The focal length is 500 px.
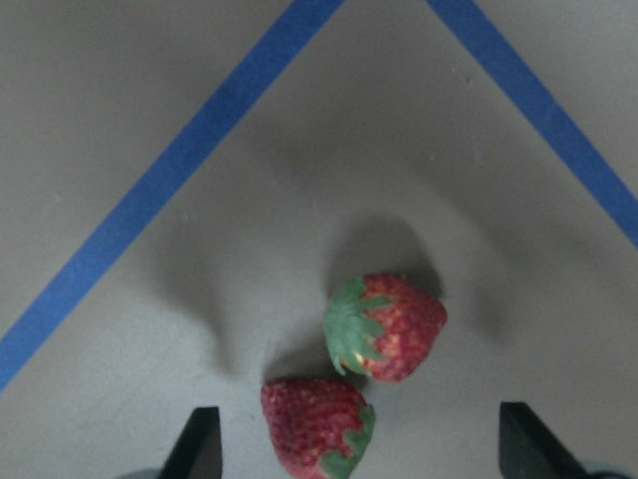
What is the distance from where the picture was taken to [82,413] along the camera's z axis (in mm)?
159

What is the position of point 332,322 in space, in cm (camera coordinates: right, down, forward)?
(0.4, 2.4, 14.2)

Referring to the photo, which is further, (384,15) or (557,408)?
(557,408)

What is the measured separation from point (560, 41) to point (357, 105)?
0.204 ft

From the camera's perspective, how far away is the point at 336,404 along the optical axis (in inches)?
5.76

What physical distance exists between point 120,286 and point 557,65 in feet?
0.475

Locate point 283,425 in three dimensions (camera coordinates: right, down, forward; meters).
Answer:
(-0.011, 0.055, 0.148)

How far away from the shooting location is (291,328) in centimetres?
16.0

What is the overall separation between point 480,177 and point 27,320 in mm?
144

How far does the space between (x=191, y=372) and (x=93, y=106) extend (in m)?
0.085

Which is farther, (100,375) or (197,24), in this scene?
(100,375)

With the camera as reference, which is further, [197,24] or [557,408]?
[557,408]

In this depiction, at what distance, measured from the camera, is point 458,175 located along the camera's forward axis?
152 mm

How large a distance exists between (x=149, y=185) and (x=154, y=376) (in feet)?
0.202

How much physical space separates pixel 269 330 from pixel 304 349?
0.045 feet

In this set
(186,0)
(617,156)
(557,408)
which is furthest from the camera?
(557,408)

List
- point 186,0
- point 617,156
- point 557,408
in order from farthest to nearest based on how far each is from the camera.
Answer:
1. point 557,408
2. point 617,156
3. point 186,0

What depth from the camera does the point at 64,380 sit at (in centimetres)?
15.5

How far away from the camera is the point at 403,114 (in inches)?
5.69

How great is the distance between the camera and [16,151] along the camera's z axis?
136 millimetres

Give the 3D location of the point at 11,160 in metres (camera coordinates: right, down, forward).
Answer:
(-0.084, -0.022, 0.136)

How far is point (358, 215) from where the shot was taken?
0.152 m

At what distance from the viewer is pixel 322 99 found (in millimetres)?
141
